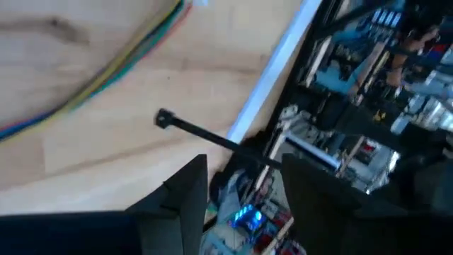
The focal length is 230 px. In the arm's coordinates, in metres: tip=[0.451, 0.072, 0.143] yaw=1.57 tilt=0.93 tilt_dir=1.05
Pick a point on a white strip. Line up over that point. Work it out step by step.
White strip: pixel (304, 16)
Going straight down, the gripper lands at: (93, 61)
Error right in the picture ≈ 0.360 m
Error up in the picture ≈ -0.053 m (as if seen from straight overhead; perspective puts the point's pixel above the landing spot)
Picture right, in the arm's axes = (cos(yaw), sin(yaw)) = (cos(1.57), sin(1.57)) = (0.001, 1.000)
Picture up, in the arm's axes = (-sin(yaw), cos(yaw)) = (-1.000, 0.001)
Move = error right · picture right + error up · picture up = 0.360 · (0.001, 1.000) + (-0.053) · (-1.000, 0.001) = (0.053, 0.360) m
New position = tip + move = (0.451, 0.072) + (0.053, 0.360) = (0.504, 0.432) m
Length of the move = √(0.053² + 0.360²) = 0.364 m
Already lined up (within 0.02 m)? 0.364 ≥ 0.02, so no
